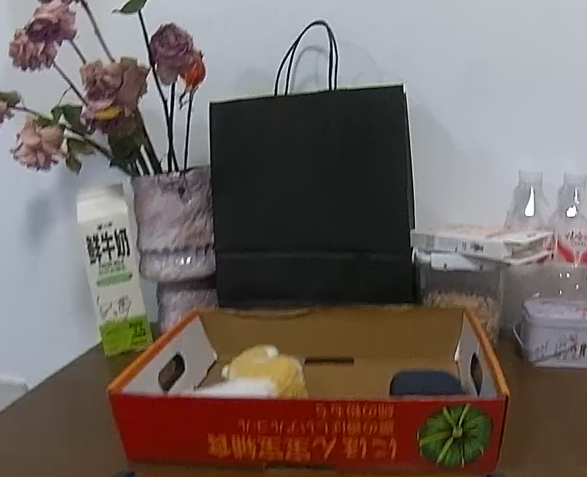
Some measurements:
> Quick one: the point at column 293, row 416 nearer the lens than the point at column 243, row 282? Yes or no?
yes
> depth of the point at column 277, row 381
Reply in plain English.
The camera is 17.8 inches from the point at column 277, row 381.
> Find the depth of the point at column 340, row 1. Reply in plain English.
Looks like 26.9 inches.
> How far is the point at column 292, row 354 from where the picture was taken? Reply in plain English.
About 24.1 inches from the camera.
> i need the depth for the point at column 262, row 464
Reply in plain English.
15.4 inches or so.
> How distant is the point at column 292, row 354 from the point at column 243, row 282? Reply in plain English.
Roughly 4.8 inches.
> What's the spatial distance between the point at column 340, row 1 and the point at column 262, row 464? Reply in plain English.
Just about 24.0 inches.
